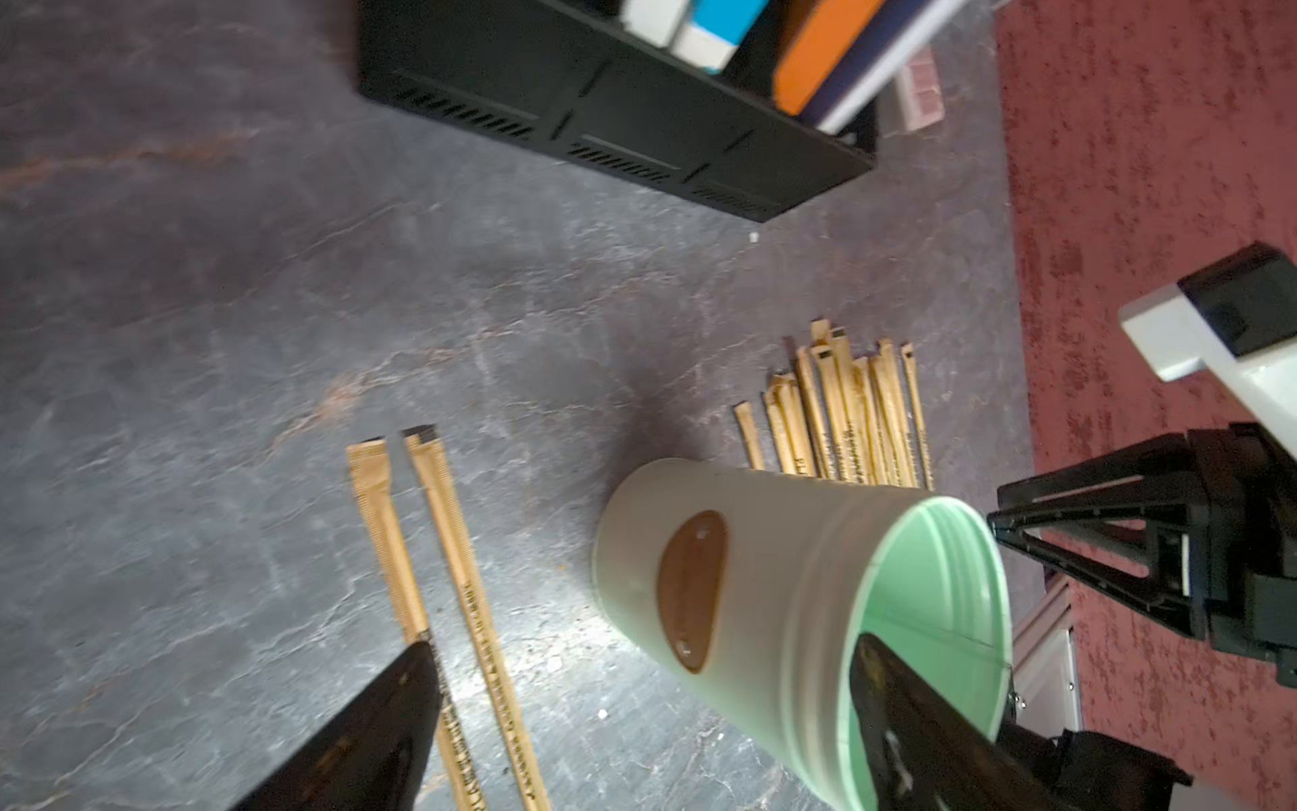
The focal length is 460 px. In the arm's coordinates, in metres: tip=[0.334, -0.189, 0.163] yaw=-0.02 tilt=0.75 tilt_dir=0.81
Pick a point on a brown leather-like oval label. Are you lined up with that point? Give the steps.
Brown leather-like oval label: pixel (691, 567)
Spot straight below the gripper: (479, 529)
Error right in the image ≈ 0.064 m
Error up in the image ≈ -0.007 m
Image right, in the arm's axes = (cos(yaw), sin(yaw)) = (cos(-0.02), sin(-0.02)) = (1.000, -0.020)
Image up, in the arm's axes = (-sin(yaw), cos(yaw)) = (0.020, 1.000)
Move = error right × image right + error up × image up = 0.064 × (1.000, -0.020) + (-0.007) × (0.020, 1.000) = (0.064, -0.008) m
New position = tip + move = (0.334, -0.189) + (0.064, -0.008) = (0.398, -0.197) m
Distance to move = √(0.064² + (-0.008)²) = 0.064 m
Lined up (within 0.02 m)? 0.064 ≥ 0.02, so no
